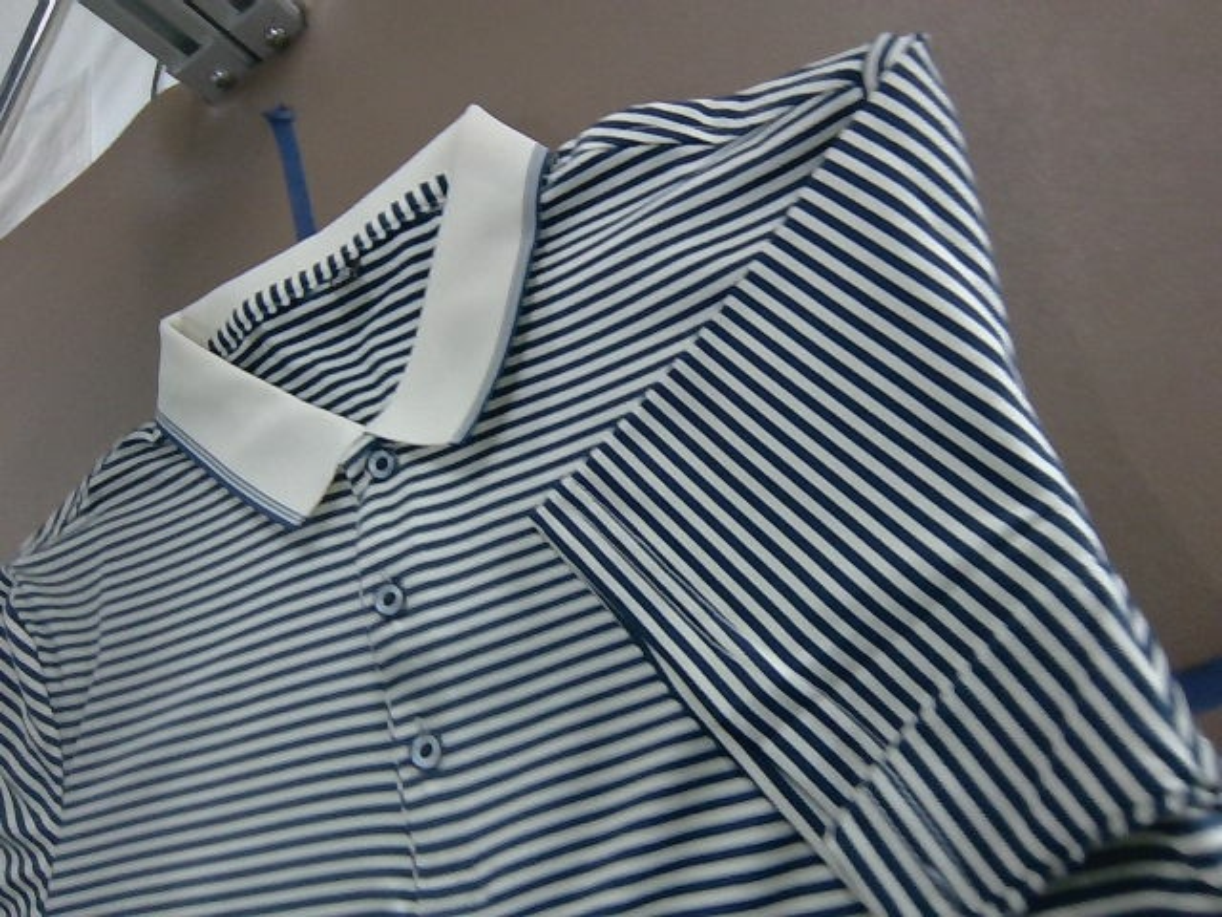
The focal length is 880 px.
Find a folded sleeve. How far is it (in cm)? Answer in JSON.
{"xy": [879, 554], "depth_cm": 23.0}
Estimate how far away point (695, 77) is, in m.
0.306
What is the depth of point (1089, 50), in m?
0.248
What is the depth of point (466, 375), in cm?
30.5
